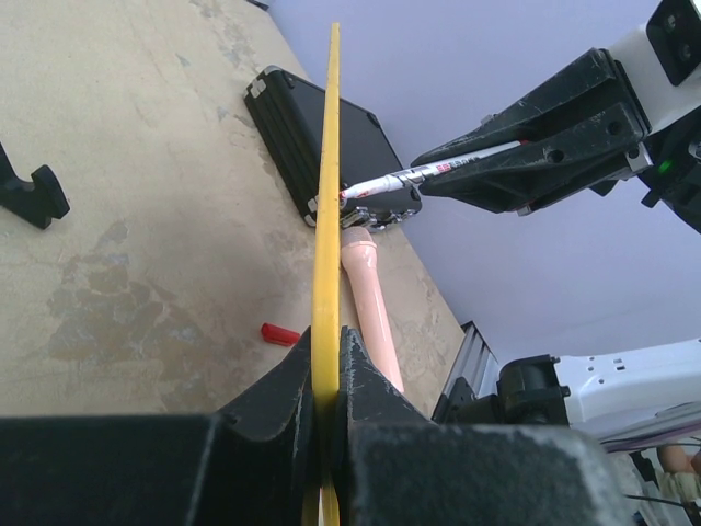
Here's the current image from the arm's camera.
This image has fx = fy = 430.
Prompt: Camera distance of the red cap near (279, 333)?
Response: Roughly 0.387 m.

Prompt: Camera distance of the point at (551, 374)?
Response: Roughly 0.495 m.

Prompt: Camera distance of the point at (651, 416)?
Response: Roughly 0.723 m.

Prompt: Camera distance of the point at (303, 180)?
Response: Roughly 0.518 m.

Prompt: Camera distance of the point at (73, 230)?
Response: Roughly 0.285 m.

Prompt: Camera distance of the point at (49, 129)?
Response: Roughly 0.308 m.

Prompt: Which one's further back, the point at (314, 58) or the point at (70, 295)?
Response: The point at (314, 58).

